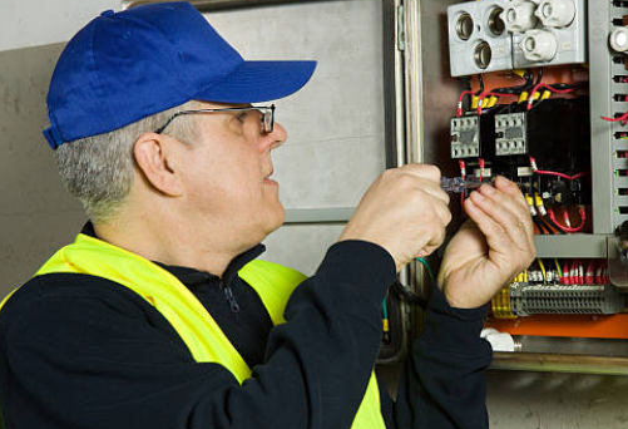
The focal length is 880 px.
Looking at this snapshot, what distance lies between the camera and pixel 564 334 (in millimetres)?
1698

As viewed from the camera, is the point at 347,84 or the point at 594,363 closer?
the point at 594,363

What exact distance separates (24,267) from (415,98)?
131 centimetres

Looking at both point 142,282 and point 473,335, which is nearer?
point 142,282

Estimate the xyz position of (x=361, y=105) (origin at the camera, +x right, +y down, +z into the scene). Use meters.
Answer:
(0.09, -0.22, 1.77)

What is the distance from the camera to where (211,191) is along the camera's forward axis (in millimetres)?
1194

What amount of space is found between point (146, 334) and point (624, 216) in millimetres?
940

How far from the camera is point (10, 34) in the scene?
8.05ft

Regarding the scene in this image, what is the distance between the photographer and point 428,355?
136cm

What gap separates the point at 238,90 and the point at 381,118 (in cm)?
58

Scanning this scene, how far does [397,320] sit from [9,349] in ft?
2.92

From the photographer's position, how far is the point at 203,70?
1195 mm

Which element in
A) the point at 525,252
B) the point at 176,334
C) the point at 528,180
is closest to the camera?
the point at 176,334

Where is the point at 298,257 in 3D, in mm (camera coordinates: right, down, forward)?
(-31, 90, 1844)

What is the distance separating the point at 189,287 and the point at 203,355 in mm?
131

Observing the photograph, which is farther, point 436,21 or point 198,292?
point 436,21

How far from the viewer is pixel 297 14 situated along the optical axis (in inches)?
70.9

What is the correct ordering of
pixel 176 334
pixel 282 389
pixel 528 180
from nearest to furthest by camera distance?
pixel 282 389, pixel 176 334, pixel 528 180

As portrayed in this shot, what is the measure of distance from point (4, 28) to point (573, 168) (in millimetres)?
1645

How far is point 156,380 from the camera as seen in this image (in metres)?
0.94

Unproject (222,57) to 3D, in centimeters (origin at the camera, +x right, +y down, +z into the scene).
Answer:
(-13, -22, 122)

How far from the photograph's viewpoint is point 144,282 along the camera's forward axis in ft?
3.72

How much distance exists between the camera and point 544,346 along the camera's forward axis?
5.61 ft
